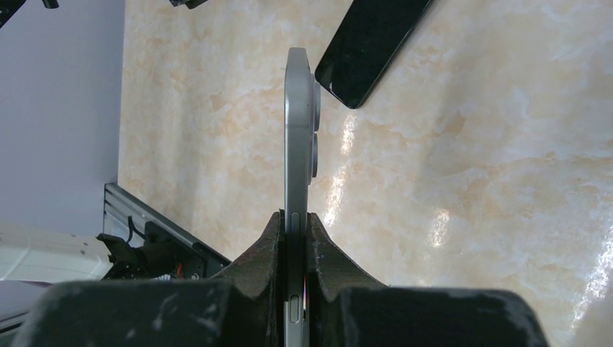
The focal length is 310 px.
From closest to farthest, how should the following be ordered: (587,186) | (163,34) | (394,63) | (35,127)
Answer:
(587,186)
(394,63)
(163,34)
(35,127)

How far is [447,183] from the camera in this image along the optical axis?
30.4cm

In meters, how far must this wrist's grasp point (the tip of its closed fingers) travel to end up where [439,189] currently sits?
0.210

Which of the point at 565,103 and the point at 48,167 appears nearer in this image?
the point at 565,103

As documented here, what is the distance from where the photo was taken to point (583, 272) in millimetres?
249

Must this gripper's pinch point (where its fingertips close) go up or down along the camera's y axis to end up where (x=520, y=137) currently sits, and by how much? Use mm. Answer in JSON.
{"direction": "up", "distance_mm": 53}

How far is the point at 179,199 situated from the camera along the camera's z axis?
58.0cm

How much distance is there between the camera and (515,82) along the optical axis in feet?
0.867

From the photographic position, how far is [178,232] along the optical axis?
581mm

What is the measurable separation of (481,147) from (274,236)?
25.0 centimetres

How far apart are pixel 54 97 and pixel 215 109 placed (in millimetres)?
395

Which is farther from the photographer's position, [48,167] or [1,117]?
[48,167]

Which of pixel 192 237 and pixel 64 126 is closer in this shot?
pixel 192 237

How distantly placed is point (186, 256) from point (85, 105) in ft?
1.375

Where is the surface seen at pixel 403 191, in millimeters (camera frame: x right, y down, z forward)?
(102, 17, 331)

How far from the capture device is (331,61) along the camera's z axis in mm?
354

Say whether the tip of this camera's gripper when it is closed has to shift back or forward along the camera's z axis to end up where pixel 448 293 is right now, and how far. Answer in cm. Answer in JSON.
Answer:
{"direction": "back", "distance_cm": 11.5}

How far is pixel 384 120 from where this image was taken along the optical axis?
336 millimetres

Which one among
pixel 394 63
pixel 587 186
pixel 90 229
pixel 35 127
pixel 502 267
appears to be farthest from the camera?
pixel 90 229

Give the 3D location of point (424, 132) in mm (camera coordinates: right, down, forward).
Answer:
(118, -43, 312)

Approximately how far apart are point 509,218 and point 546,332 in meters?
0.101

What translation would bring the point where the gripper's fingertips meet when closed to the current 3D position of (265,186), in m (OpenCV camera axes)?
(-0.055, -0.005, 0.298)

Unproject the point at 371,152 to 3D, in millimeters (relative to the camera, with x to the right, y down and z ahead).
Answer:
(72, -26, 348)

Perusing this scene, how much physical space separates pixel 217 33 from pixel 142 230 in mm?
435

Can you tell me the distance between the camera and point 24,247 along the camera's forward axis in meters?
0.362

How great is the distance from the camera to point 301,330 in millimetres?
109

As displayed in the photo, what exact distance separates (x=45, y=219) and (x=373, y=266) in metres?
0.728
